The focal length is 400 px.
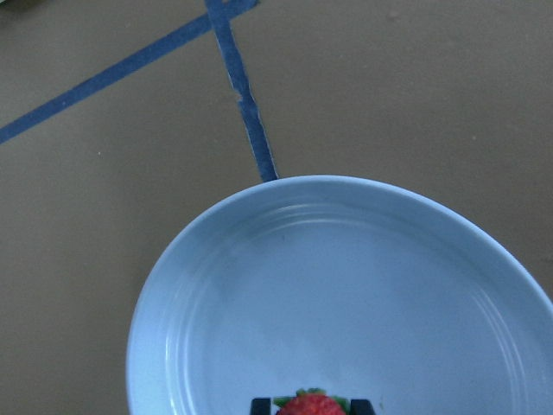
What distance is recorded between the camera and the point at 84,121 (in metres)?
0.24

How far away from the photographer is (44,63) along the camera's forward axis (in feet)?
0.83

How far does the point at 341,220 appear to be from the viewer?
0.603 feet

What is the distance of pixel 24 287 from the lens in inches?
10.50

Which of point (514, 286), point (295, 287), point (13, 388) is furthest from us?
point (13, 388)

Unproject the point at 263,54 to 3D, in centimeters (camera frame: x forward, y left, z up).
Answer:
(20.5, 0.7, 7.8)

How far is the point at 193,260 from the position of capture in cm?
20.1

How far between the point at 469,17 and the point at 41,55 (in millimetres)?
249

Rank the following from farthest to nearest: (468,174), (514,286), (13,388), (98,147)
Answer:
(13,388) > (98,147) > (468,174) > (514,286)

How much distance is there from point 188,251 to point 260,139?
0.222 feet

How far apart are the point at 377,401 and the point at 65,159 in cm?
22.6

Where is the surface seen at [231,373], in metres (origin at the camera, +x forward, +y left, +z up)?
(0.210, 0.024, -0.088)

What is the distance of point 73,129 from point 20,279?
109 mm

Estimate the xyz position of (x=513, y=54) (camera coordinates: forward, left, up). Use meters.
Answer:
(0.168, -0.100, 0.064)

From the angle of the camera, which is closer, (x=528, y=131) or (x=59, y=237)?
(x=528, y=131)

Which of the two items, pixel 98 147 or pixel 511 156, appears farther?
pixel 98 147

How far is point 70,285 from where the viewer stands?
25.3cm

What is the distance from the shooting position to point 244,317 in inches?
8.15

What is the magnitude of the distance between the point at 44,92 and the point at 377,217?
0.732 ft

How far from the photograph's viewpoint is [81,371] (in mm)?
252

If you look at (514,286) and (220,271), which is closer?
(514,286)

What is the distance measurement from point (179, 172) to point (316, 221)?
8.6 centimetres

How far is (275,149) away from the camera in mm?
205
